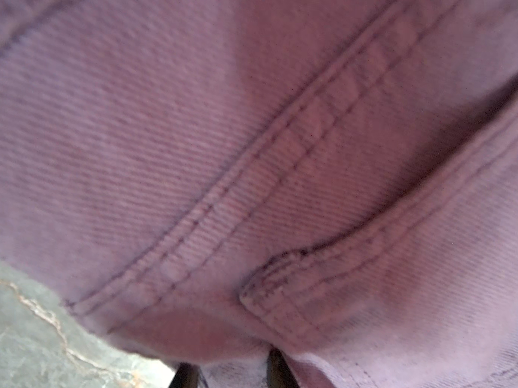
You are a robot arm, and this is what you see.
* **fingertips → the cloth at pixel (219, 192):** 0.063 meters
